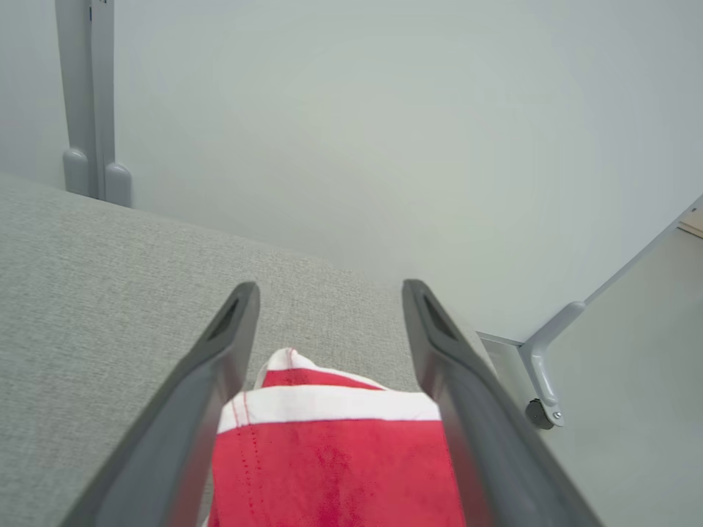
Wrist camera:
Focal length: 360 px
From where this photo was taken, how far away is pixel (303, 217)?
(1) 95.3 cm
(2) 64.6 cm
2
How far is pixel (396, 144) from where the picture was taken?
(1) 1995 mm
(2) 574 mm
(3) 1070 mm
2
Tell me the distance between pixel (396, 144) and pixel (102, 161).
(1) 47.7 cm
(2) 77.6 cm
1
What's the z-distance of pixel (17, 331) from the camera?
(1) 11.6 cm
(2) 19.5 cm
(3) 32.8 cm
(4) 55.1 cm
2
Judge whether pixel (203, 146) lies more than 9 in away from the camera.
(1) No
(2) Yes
2
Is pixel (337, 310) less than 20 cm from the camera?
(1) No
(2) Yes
1
